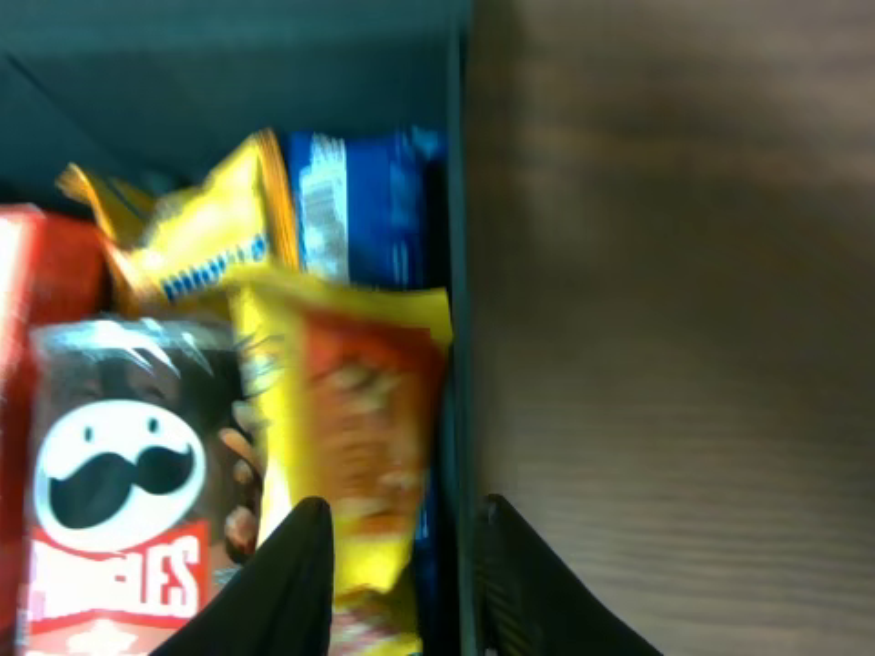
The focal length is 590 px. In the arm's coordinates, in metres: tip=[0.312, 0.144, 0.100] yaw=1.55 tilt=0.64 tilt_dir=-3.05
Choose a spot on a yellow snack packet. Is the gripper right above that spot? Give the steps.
Yellow snack packet: at (347, 401)
Going straight down, the gripper lands at: (411, 513)
Offset right in the picture ~ -0.014 m
Offset up in the picture ~ 0.025 m
Picture right, in the arm's axes = (cos(yaw), sin(yaw)) = (cos(1.55), sin(1.55)) = (0.021, 1.000)
Picture up, in the arm's axes = (-sin(yaw), cos(yaw)) = (-1.000, 0.021)
Move = offset right * picture right + offset up * picture up = -0.014 * (0.021, 1.000) + 0.025 * (-1.000, 0.021) = (-0.025, -0.013) m
Goal = tip + move = (0.312, 0.144) + (-0.025, -0.013) = (0.287, 0.131) m
Length of the move = sqrt((-0.025)**2 + (-0.013)**2) = 0.028 m
Lined up (within 0.02 m)? 0.028 >= 0.02, so no
